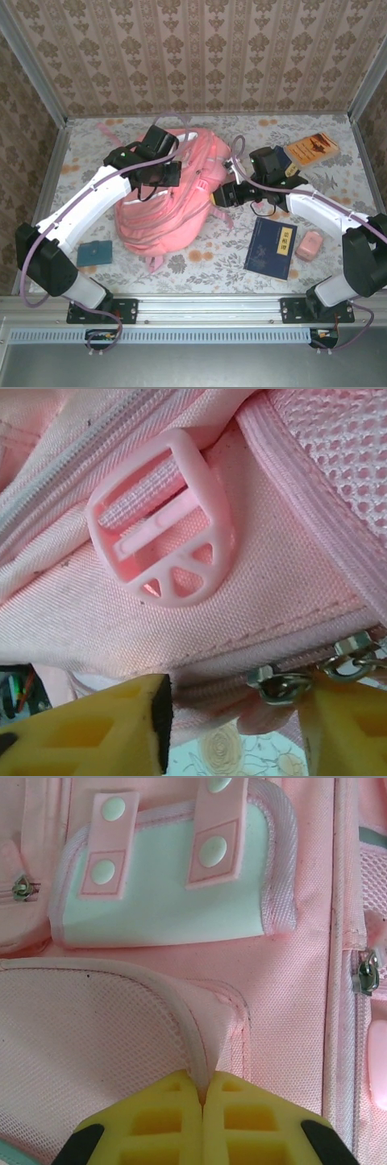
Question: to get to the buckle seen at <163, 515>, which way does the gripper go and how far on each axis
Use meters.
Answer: Looks like 0.015 meters to the left, 0.044 meters up and 0.007 meters forward.

